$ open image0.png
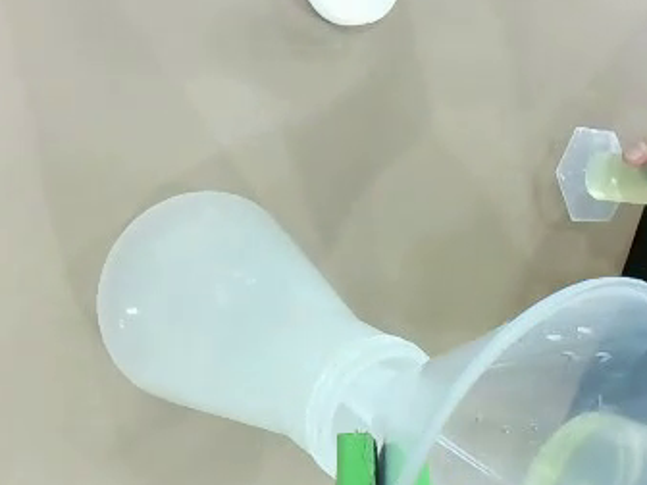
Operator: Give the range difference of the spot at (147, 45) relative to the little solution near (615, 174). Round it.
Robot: Around -13 cm, I think.
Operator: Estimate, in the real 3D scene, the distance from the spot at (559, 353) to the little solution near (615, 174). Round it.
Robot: 32 cm
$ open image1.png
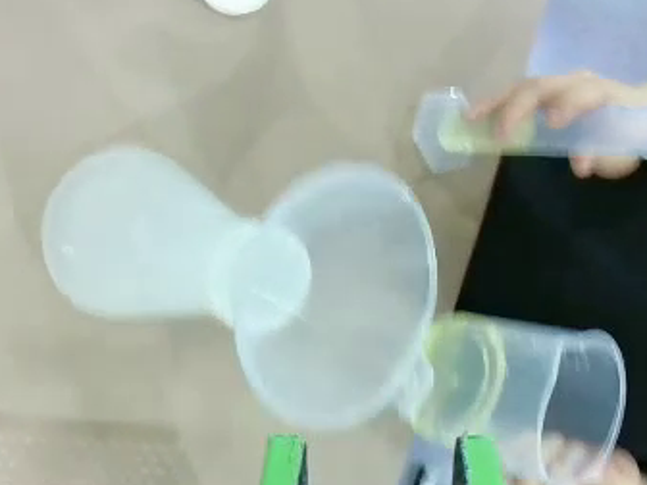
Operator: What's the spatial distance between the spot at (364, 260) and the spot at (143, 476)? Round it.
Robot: About 26 cm, straight-line.
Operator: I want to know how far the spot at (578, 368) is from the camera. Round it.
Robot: Close to 42 cm.
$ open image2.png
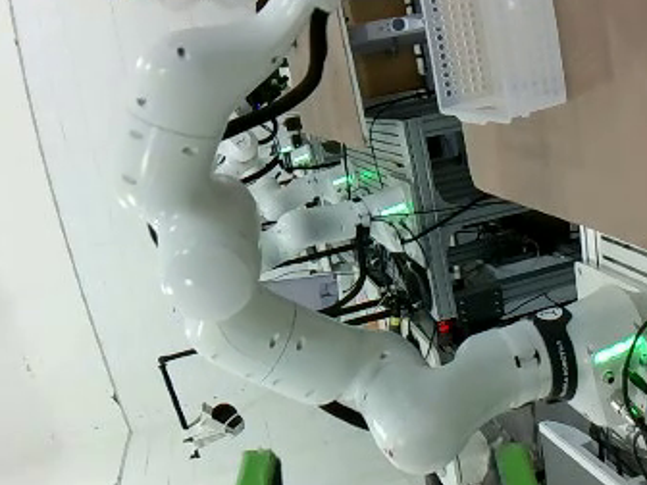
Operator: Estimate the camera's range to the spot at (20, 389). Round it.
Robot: 444 cm.
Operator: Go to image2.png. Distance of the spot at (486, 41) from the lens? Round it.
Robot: Maybe 84 cm.
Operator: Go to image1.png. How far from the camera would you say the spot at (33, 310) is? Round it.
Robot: Its depth is about 39 cm.
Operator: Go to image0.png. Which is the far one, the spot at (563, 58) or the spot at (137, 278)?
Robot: The spot at (563, 58) is deeper.
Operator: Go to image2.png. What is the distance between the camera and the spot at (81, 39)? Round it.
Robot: The depth is 421 cm.
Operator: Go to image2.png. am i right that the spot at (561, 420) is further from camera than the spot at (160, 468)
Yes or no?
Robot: No.
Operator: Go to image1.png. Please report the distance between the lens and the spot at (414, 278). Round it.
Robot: Approximately 28 cm.
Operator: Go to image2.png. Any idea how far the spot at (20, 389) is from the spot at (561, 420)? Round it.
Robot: Around 419 cm, point to point.
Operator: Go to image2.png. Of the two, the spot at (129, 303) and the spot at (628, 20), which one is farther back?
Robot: The spot at (129, 303), I'd say.
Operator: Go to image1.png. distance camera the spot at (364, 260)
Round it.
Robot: Somewhere near 29 cm.
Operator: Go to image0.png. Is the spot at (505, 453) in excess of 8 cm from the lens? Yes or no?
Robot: Yes.
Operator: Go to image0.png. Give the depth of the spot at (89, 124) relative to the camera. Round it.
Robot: Its depth is about 31 cm.
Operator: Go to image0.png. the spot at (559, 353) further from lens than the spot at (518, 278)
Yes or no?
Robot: No.
